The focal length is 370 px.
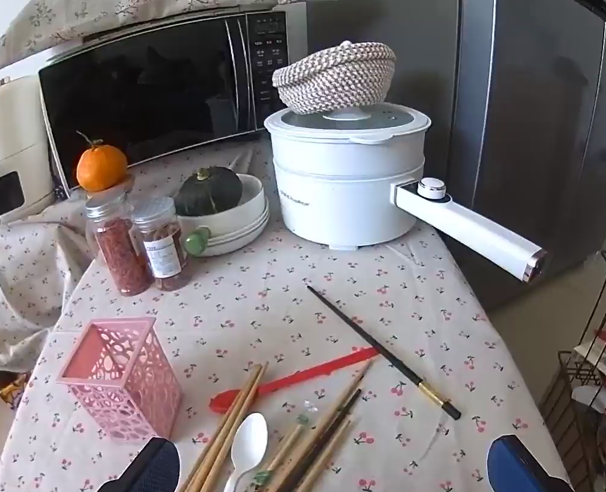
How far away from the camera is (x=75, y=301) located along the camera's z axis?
0.493 metres

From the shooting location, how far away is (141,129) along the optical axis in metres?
0.603

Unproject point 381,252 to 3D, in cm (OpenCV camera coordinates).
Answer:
(11.1, 0.7, 52.7)

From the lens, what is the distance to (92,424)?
0.315 m

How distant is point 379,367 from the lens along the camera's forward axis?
1.163 ft

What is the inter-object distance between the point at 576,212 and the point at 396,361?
78.0 centimetres

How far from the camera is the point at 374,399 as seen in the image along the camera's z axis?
0.321 meters

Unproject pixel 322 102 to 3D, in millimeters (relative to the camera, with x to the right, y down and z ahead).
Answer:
(22, -194, 469)

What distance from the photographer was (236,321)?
0.429 meters

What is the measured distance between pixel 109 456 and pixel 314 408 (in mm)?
211

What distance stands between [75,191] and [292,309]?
0.492m

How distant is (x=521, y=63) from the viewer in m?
0.479

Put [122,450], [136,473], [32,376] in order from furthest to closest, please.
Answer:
1. [32,376]
2. [122,450]
3. [136,473]

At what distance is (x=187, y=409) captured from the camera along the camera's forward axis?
0.327 m

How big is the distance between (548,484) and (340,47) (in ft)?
1.597

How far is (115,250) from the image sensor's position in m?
0.449

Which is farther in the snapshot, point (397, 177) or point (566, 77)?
point (566, 77)

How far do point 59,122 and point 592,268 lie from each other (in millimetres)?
1461

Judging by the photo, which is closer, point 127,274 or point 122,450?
point 122,450

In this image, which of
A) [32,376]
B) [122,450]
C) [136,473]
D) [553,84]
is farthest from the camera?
[553,84]

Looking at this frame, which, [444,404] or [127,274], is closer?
[444,404]

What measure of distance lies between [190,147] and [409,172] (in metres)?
0.401

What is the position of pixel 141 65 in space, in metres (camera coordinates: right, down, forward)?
(-0.275, -0.324, 0.543)
